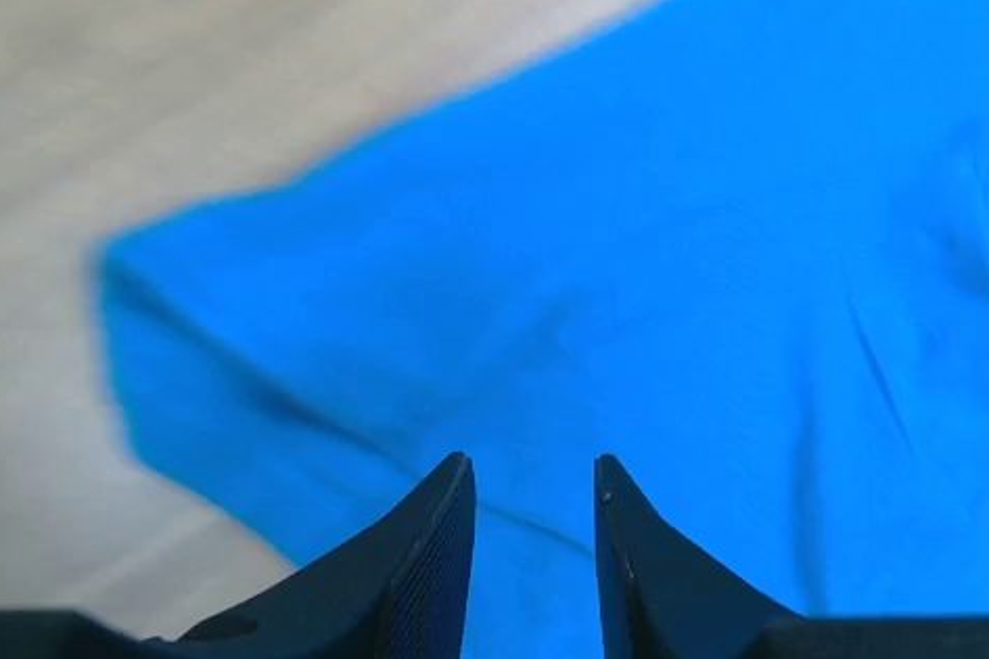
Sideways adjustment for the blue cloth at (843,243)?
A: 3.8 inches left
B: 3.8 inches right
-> B
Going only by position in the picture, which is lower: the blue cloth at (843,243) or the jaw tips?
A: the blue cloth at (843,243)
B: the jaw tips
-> B
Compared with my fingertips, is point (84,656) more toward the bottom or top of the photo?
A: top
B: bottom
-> B
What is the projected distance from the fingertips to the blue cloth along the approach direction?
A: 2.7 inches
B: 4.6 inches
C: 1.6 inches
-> B
